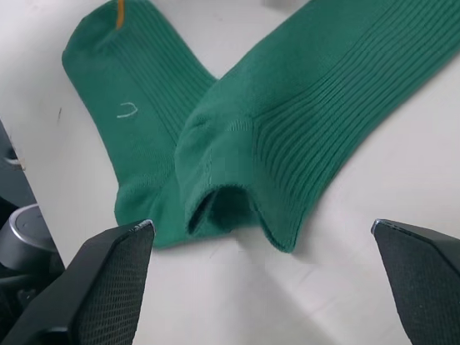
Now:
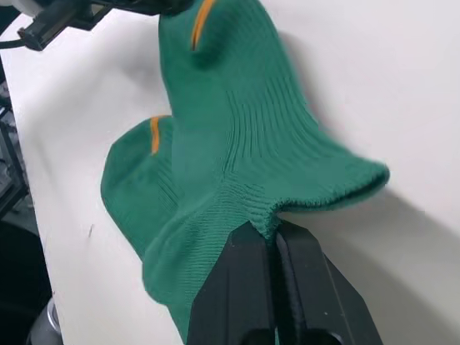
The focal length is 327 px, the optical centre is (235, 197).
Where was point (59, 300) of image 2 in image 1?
[30, 172]
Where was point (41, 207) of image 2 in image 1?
[2, 100]
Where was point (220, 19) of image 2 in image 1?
out of view
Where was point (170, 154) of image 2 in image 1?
[138, 30]
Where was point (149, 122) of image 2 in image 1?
[115, 5]
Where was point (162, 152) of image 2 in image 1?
[130, 30]
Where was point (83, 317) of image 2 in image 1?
[57, 180]
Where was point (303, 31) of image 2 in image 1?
out of view
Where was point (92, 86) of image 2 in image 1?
out of view
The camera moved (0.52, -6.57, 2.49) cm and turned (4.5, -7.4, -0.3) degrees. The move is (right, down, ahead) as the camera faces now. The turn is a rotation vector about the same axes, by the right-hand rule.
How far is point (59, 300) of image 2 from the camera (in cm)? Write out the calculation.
In image 1: (30, 172)
Lens distortion: small
Corrected for the turn = (30, 172) rotated by (-4.5, 7.4, 0.3) degrees = (85, 198)
Shift in y = 198 - 300 = -102 px
Pixels from centre = 198 - 197 = 1 px
Depth = (focal length · move down - pixels from centre · move ahead) / shift = (327 · (-6.57) - 1 · 2.49) / (-102) = (-2148.39 - 2.49) / (-102) = -2150.88 / (-102) = 21.1 cm
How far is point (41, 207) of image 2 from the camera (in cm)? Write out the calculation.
In image 1: (2, 100)
Lens distortion: small
Corrected for the turn = (2, 100) rotated by (-4.5, 7.4, 0.3) degrees = (65, 133)
Shift in y = 133 - 207 = -74 px
Pixels from centre = 133 - 197 = -64 px
Depth = (focal length · move down - pixels from centre · move ahead) / shift = (327 · (-6.57) - (-64) · 2.49) / (-74) = (-2148.39 - (-159.36)) / (-74) = -1989.03 / (-74) = 26.9 cm
